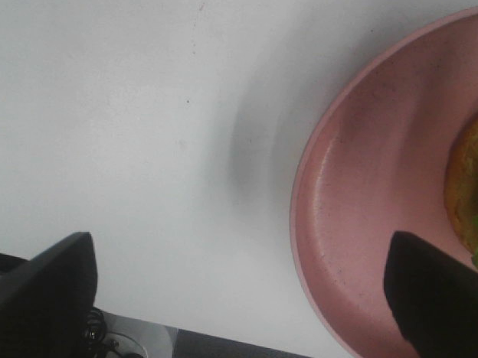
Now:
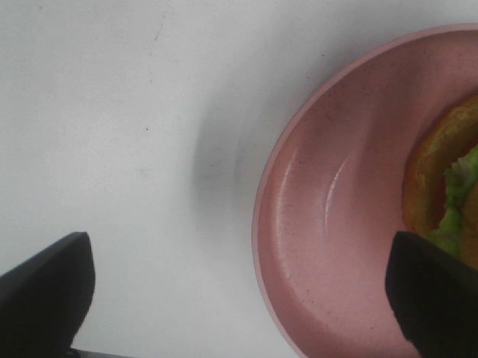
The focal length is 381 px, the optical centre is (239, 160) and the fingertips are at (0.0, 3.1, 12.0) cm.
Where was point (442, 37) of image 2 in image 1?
out of view
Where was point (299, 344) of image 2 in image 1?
[331, 322]
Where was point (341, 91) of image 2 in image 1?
[389, 68]
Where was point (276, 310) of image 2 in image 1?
[310, 287]
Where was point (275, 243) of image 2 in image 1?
[311, 221]
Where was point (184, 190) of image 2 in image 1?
[222, 165]
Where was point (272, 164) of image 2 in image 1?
[314, 141]
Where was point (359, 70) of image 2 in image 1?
[411, 46]
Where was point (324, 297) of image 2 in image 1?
[357, 279]
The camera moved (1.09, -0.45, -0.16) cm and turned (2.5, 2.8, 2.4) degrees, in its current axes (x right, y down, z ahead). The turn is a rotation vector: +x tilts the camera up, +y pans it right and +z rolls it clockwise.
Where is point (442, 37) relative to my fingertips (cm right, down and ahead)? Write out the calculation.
In image 1: out of view, so can't triangulate
Depth by eye ≈ 18.3 cm
Right of the camera ≈ 9.6 cm
Down from the camera ≈ -5.8 cm
From the fingertips = (right, down, depth) - fingertips = (9.6, -5.8, 18.3) - (0.0, 3.1, 12.0) = (9.6, -8.9, 6.3) cm
Is that point where the fingertips would close? no
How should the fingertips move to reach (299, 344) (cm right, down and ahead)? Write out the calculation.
In image 1: (331, 322)
Lens distortion: small
Corrected for the turn = (331, 322) rotated by (-2.5, -2.8, -2.4) degrees = (320, 336)
Parallax in x = 320 - 299 = 21 px
Pixels from centre = 320 - 239 = 81 px
Depth = (focal length · move right - pixels from centre · move ahead) / parallax = (381 · 1.09 - 81 · (-0.16)) / 21 = (415.29 - (-12.96)) / 21 = 428.25 / 21 = 20.4 cm
Right of the camera ≈ 3.2 cm
Down from the camera ≈ 9.7 cm
From the fingertips = (right, down, depth) - fingertips = (3.2, 9.7, 20.4) - (0.0, 3.1, 12.0) = (3.2, 6.6, 8.4) cm
Is that point where the fingertips would close? no
